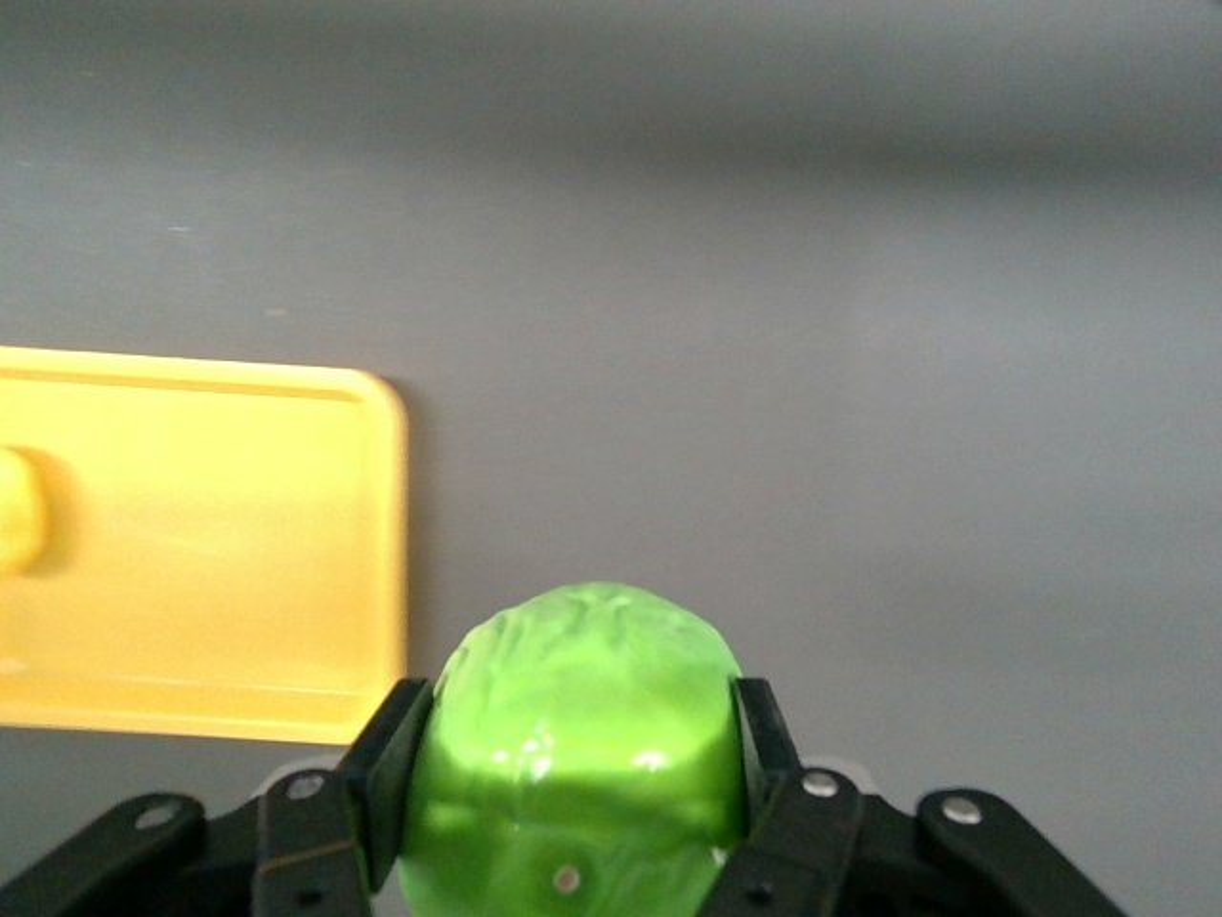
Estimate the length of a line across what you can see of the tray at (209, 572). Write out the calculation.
True size ≈ 26.7 cm
Edge pixels: (189, 734), (211, 362)
Apparent size = √((211 - 189)² + (734 - 362)²) = 373 px
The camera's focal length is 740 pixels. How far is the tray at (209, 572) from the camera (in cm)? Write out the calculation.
Depth = focal length × true size / apparent size = 740 × 26.7 / 373 = 53.0 cm
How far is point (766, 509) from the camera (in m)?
0.52
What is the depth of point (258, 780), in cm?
54.7
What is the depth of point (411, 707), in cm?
14.1
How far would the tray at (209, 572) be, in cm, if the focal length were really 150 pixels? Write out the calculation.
Depth = focal length × true size / apparent size = 150 × 26.7 / 373 = 10.7 cm
